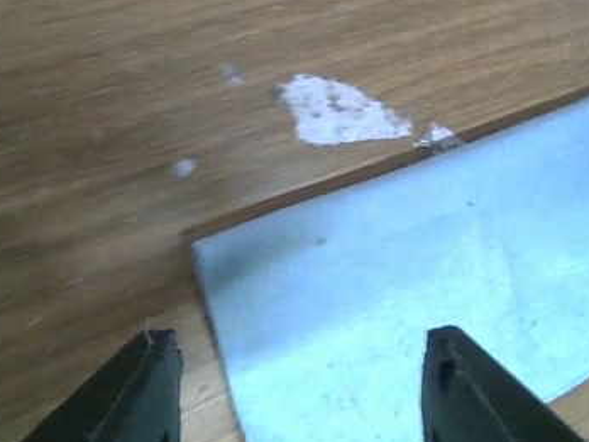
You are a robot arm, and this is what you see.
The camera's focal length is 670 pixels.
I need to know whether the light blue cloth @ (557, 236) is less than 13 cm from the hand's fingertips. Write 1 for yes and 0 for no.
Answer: 1
